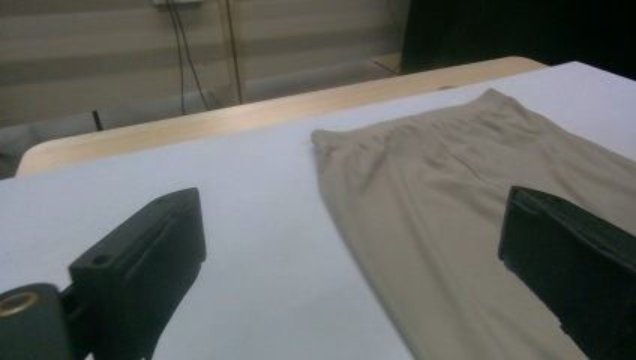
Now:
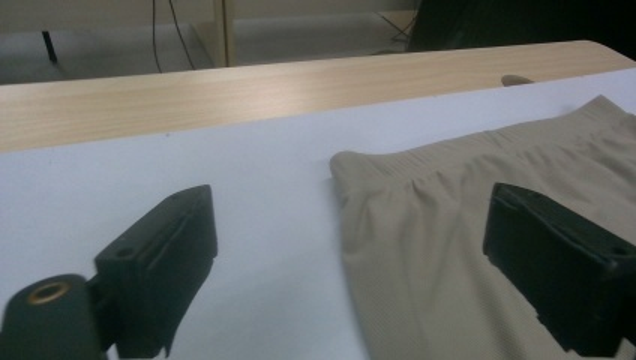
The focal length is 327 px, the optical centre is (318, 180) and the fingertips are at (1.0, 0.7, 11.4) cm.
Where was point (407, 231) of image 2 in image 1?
[352, 162]
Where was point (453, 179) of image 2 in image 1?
[381, 137]
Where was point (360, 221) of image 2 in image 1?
[327, 161]
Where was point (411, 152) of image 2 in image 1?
[359, 128]
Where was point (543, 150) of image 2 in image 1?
[443, 120]
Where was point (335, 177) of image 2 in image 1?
[315, 145]
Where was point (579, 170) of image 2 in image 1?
[467, 130]
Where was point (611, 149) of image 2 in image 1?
[494, 118]
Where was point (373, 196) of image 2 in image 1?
[334, 149]
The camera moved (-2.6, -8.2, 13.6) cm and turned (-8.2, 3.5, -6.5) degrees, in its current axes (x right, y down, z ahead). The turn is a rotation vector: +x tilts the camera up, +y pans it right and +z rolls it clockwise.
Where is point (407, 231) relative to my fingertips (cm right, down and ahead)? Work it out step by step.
In image 1: (352, 162)
Lens distortion: small
Without the rotation = (352, 162) rotated by (8.2, -3.5, 6.5) degrees = (337, 118)
Shift in y = 118 - 231 = -113 px
Pixels from centre = 118 - 180 = -62 px
Depth = (focal length * move down - pixels from centre * move ahead) / shift = (327 * (-8.2) - (-62) * 13.6) / (-113) = (-2681.4 - (-843.2)) / (-113) = -1838.2 / (-113) = 16.3 cm
Right of the camera = (x - centre x) * depth / focal length = (407 - 318) * 16.3 / 327 = 4.4 cm
Down from the camera = (y - centre y) * depth / focal length = (231 - 180) * 16.3 / 327 = 2.5 cm
Offset = (right, down, depth) - fingertips = (4.4, 2.5, 16.3) - (1.0, 0.7, 11.4) = (3.4, 1.8, 4.9) cm
Between the fingers? no
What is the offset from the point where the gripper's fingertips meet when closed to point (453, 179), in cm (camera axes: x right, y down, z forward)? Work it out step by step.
In image 1: (381, 137)
Lens distortion: small
Without the rotation = (381, 137) rotated by (8.2, -3.5, 6.5) degrees = (369, 95)
Shift in x = 369 - 453 = -84 px
Pixels from centre = 369 - 318 = 51 px
Depth = (focal length * move right - pixels from centre * move ahead) / shift = (327 * (-2.6) - 51 * 13.6) / (-84) = (-850.2 - 693.6) / (-84) = -1543.8 / (-84) = 18.4 cm
Right of the camera = (x - centre x) * depth / focal length = (453 - 318) * 18.4 / 327 = 7.6 cm
Down from the camera = (y - centre y) * depth / focal length = (179 - 180) * 18.4 / 327 = -0.1 cm
Offset = (right, down, depth) - fingertips = (7.6, -0.1, 18.4) - (1.0, 0.7, 11.4) = (6.6, -0.8, 7.0) cm
Between the fingers? no
